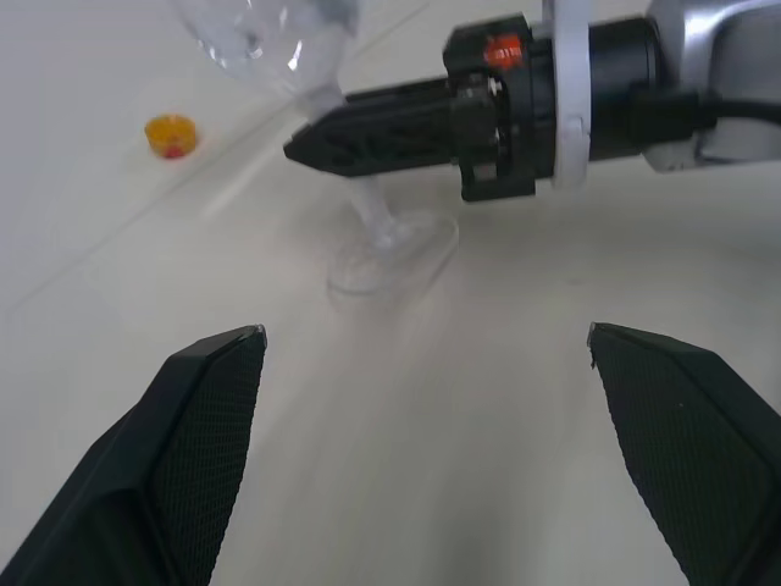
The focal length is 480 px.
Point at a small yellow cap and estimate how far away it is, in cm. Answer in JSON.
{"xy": [170, 133], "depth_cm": 30.1}
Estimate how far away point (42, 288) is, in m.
0.241
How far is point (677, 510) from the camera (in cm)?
7.3
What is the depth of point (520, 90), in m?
0.153
